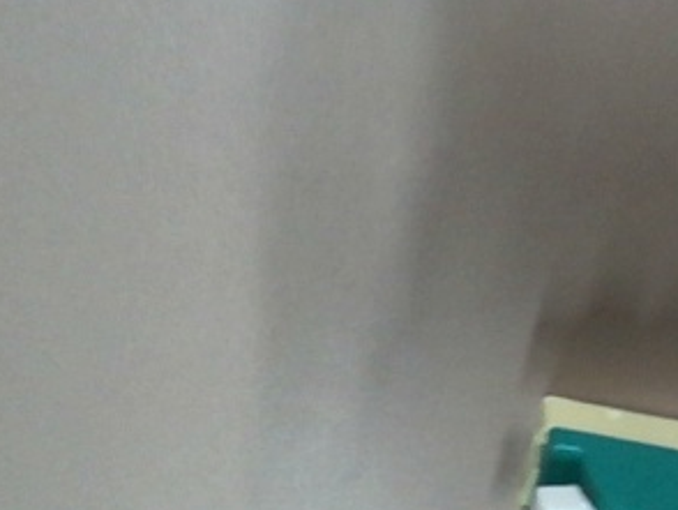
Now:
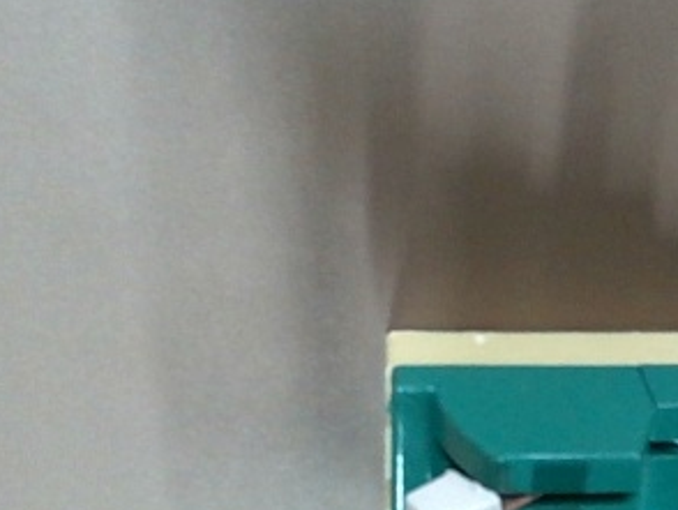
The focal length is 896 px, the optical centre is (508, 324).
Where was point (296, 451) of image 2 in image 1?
[452, 467]
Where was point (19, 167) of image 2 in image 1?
[311, 232]
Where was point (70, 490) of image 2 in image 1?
[277, 463]
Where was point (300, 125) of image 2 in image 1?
[521, 239]
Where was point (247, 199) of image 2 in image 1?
[468, 283]
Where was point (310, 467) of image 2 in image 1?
[459, 480]
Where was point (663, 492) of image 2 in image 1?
out of view
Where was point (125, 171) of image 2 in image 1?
[386, 248]
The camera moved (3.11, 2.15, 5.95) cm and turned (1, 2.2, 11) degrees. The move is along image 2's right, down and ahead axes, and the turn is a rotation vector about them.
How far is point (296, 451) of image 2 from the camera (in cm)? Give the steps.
Same point in image 1: (452, 467)
Lens distortion: small
Corrected for the turn = (452, 467) rotated by (-1, -2.2, -11) degrees = (447, 495)
Disparity in x = 447 − 296 = 151 px
Pixels from centre = 447 − 508 = -61 px
Depth = (focal length × move right − pixels from centre × move ahead) / disparity = (896 × 3.11 − (-61) × 5.95) / 151 = (2786.56 − (-362.95)) / 151 = 3149.51 / 151 = 20.9 cm
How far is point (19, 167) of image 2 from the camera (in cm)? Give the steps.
Same point in image 1: (311, 232)
Lens distortion: small
Corrected for the turn = (311, 232) rotated by (-1, -2.2, -11) degrees = (262, 290)
Disparity in x = 262 − 19 = 243 px
Pixels from centre = 262 − 508 = -246 px
Depth = (focal length × move right − pixels from centre × move ahead) / disparity = (896 × 3.11 − (-246) × 5.95) / 243 = (2786.56 − (-1463.7)) / 243 = 4250.26 / 243 = 17.5 cm
